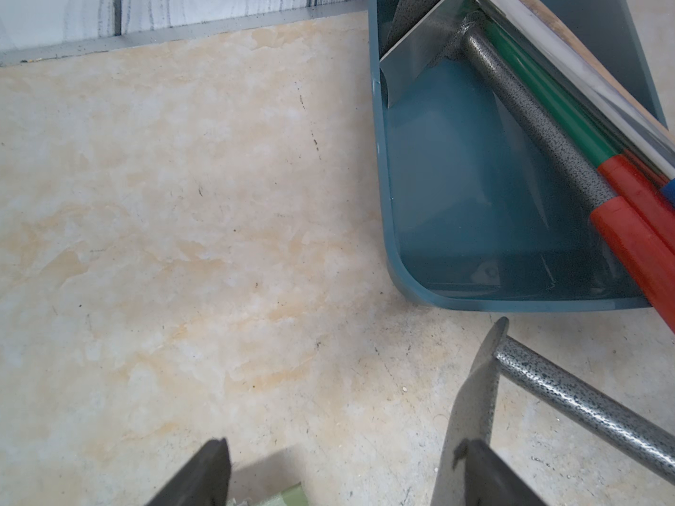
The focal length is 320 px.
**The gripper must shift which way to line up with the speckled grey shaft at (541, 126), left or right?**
Right.

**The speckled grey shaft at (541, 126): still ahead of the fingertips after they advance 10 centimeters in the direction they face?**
Yes.

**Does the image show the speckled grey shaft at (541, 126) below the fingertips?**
No.

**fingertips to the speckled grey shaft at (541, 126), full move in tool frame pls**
Right by 16.9 centimeters, up by 6.8 centimeters, forward by 22.1 centimeters.

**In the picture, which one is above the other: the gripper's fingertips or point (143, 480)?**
The gripper's fingertips.

